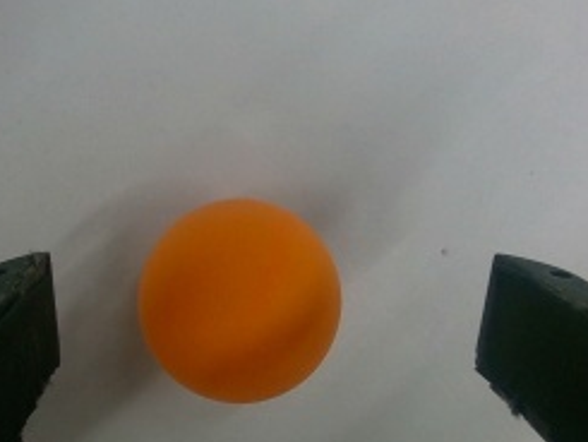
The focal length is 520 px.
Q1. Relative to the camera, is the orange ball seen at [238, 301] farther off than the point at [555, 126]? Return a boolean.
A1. False

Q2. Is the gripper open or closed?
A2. It is open.

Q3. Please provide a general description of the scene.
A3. An orange ball rests on a plain, light grey surface, with soft shadows around it. The dark tips of a gripper are visible at the left and right edges of the view. A small dark speck can also be seen on the surface to the right of the ball.

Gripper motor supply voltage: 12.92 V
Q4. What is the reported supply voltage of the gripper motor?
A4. The reported supply voltage of the gripper motor is 12.92 V.

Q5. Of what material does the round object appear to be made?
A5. Smooth plastic, apparently.

